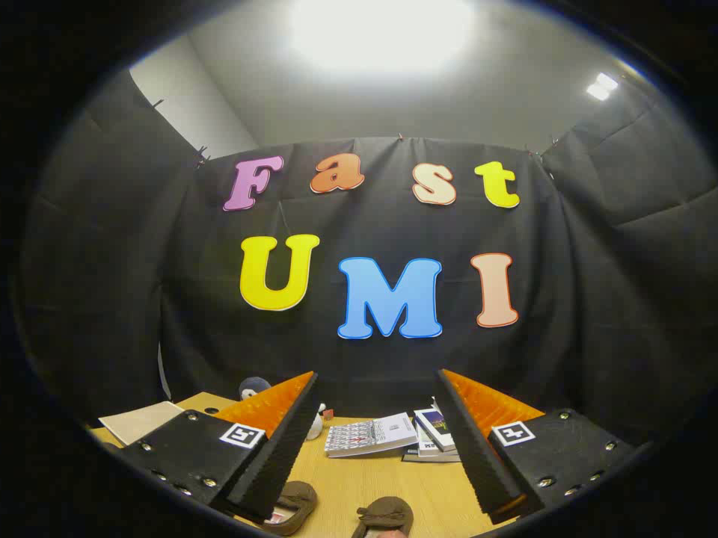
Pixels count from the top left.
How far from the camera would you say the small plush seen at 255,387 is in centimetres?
56 cm
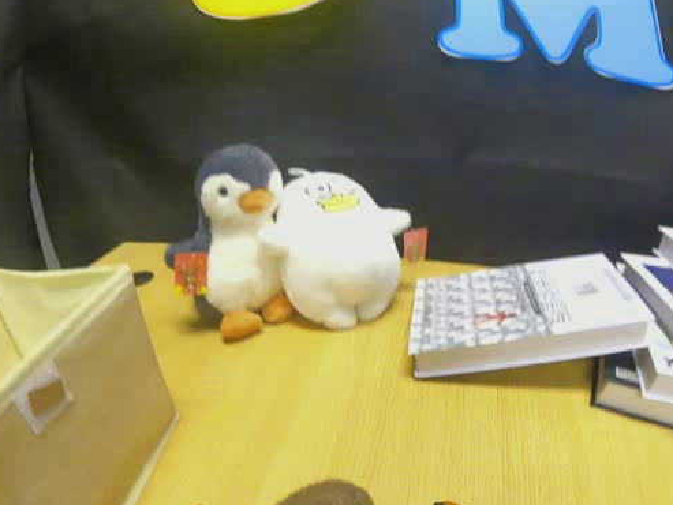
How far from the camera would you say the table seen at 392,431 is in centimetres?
36 cm
